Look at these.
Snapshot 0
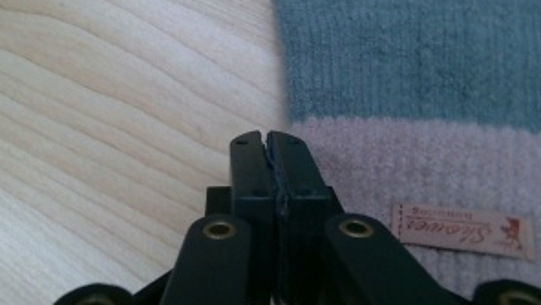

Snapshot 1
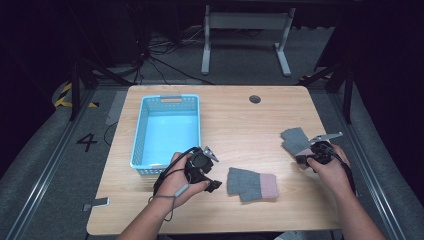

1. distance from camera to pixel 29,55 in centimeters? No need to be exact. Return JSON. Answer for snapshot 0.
{"result_cm": 14}
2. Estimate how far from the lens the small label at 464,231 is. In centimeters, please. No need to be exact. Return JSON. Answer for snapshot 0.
{"result_cm": 9}
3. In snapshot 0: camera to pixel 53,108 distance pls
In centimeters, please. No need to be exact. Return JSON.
{"result_cm": 13}
